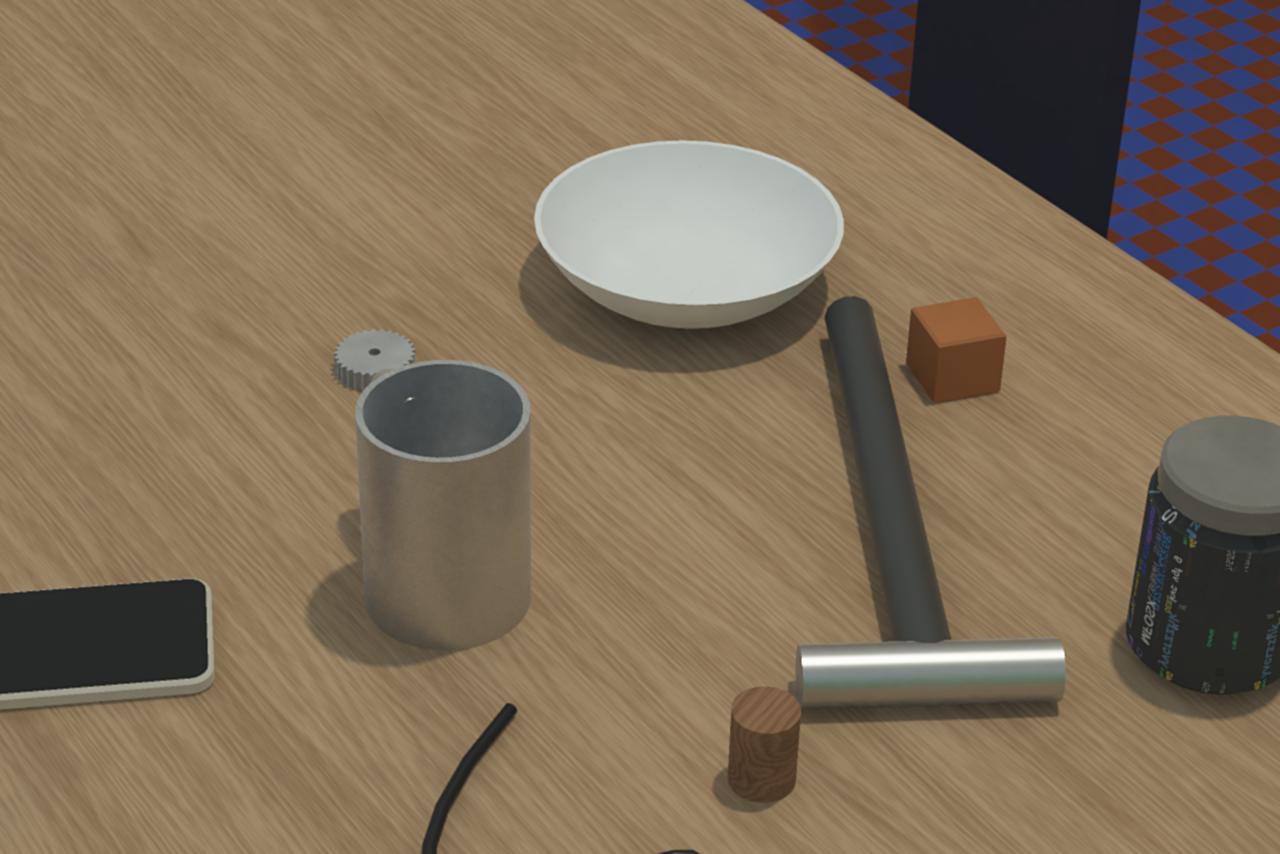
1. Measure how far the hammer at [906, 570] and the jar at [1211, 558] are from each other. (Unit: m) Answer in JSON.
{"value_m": 0.14}
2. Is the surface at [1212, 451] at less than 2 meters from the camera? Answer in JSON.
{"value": true}
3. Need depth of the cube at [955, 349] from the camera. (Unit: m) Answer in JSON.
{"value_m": 1.31}
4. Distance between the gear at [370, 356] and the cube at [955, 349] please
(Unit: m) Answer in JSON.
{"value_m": 0.28}
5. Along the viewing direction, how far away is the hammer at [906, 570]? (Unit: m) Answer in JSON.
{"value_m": 1.18}
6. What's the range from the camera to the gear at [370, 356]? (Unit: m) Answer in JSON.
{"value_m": 1.33}
